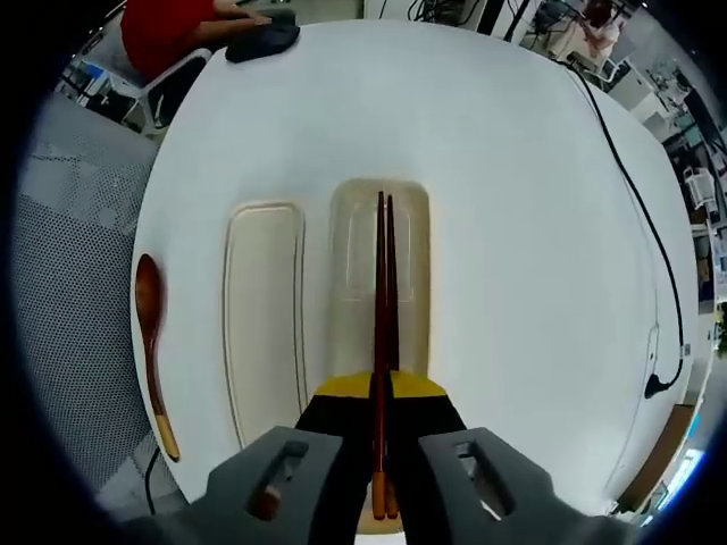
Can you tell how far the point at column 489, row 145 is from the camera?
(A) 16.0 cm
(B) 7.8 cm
(A)
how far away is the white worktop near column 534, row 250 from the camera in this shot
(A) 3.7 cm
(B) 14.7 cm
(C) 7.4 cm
(B)
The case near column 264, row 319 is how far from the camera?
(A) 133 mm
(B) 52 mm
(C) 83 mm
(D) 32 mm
(A)
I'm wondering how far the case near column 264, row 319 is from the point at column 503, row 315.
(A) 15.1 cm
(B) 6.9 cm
(A)
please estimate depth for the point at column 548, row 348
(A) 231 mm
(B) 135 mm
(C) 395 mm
(B)
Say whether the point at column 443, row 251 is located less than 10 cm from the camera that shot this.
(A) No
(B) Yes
(A)
